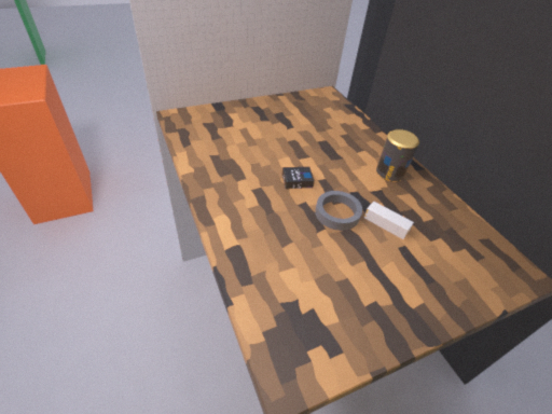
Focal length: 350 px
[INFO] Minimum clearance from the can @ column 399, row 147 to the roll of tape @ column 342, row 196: 13 cm
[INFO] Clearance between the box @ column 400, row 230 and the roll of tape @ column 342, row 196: 1 cm
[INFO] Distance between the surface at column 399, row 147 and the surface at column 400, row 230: 20 cm
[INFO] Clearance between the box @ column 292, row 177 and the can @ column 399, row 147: 18 cm
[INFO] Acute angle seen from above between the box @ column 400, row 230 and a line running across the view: 39 deg
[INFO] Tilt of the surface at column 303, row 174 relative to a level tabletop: 0 deg
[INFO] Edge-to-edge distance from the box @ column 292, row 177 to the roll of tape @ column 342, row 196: 5 cm
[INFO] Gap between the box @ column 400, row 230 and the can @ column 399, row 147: 13 cm
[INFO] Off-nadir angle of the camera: 45 deg
